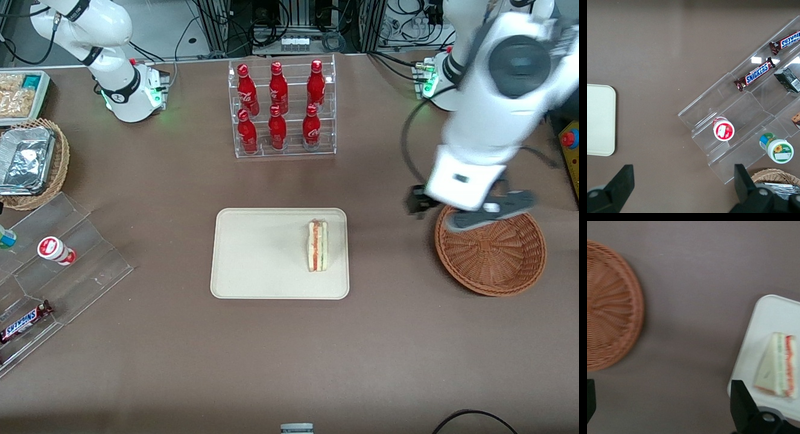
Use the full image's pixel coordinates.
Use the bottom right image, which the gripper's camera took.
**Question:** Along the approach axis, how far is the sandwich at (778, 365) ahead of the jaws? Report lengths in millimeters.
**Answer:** Looking down the gripper's axis, the fingertips are behind the sandwich at (778, 365) by 338 mm.

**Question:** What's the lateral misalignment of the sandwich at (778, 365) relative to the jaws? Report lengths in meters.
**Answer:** The side offset from the fingertips to the sandwich at (778, 365) works out to 0.232 m right.

